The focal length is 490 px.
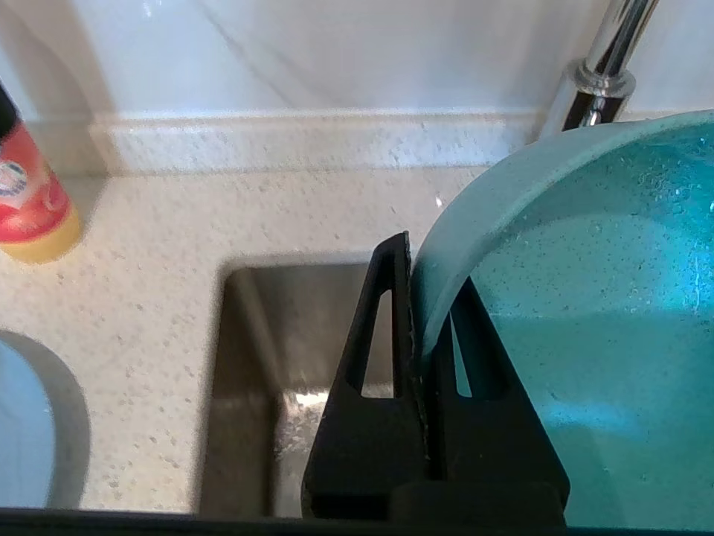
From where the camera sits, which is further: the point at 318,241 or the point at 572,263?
the point at 318,241

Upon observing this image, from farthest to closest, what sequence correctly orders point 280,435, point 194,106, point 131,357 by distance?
1. point 280,435
2. point 194,106
3. point 131,357

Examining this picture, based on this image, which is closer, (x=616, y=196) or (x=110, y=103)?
(x=616, y=196)

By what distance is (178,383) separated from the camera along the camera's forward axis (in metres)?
0.291

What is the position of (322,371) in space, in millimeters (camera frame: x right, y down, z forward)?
(-34, 101, 473)

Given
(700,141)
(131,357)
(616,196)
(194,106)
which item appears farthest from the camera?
(194,106)

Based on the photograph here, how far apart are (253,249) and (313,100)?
0.404 feet

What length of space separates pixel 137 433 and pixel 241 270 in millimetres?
127

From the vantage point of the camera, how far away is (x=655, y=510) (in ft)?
0.413

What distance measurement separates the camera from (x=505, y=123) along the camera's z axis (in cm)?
38.6

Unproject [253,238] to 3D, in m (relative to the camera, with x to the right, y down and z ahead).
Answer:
(-0.077, -0.022, 0.364)

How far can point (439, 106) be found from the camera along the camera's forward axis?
14.98 inches

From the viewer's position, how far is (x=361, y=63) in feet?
1.147

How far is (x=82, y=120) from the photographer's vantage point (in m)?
0.374

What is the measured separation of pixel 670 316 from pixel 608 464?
0.156 feet

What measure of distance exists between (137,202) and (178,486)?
22.5cm

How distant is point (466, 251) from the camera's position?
0.282 feet

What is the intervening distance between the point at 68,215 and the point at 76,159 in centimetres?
7.5

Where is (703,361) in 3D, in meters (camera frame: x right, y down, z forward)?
(0.101, 0.027, 0.138)

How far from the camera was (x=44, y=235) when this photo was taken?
327mm

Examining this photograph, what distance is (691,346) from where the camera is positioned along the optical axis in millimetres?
139

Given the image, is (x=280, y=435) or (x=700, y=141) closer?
(x=700, y=141)

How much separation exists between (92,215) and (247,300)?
13.5cm
